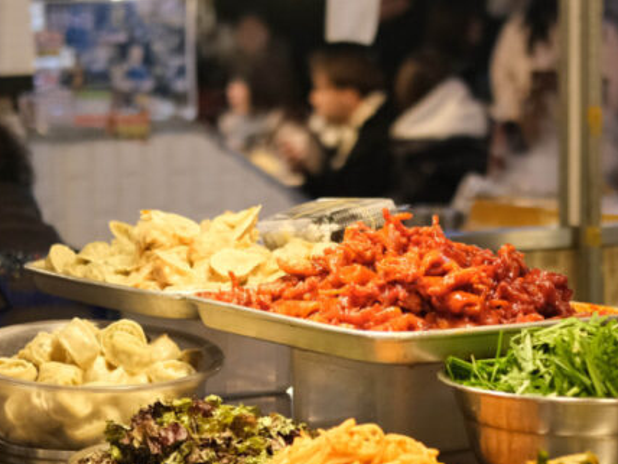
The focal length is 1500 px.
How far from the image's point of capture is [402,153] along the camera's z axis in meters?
7.56

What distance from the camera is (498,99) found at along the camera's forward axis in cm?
760

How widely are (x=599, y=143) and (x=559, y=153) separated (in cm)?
15

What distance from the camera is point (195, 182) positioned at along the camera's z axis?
18.5ft

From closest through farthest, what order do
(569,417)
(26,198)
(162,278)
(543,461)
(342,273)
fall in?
(543,461) < (569,417) < (342,273) < (162,278) < (26,198)

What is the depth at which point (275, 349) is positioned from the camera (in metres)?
3.34

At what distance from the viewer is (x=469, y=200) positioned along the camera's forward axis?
6.85 meters

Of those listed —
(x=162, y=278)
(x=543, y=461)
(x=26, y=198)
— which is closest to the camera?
(x=543, y=461)

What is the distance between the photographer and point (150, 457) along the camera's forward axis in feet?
8.14

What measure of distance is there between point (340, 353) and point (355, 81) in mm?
5001

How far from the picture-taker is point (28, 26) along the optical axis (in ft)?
17.4

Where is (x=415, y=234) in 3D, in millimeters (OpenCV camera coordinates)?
(195, 5, 2755)

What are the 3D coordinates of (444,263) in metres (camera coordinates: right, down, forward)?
(0.24, 0.06, 2.62)

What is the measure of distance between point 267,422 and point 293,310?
0.75 feet

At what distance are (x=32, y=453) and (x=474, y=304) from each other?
880mm

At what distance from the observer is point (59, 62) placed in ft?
17.9

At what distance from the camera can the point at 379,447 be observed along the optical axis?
2165 millimetres

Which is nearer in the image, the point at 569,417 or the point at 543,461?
the point at 543,461

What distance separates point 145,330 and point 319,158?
415cm

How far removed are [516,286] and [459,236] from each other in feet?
8.23

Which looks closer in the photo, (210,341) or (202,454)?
(202,454)

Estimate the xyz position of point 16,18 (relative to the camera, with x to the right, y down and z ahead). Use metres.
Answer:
(-1.00, -0.73, 5.27)
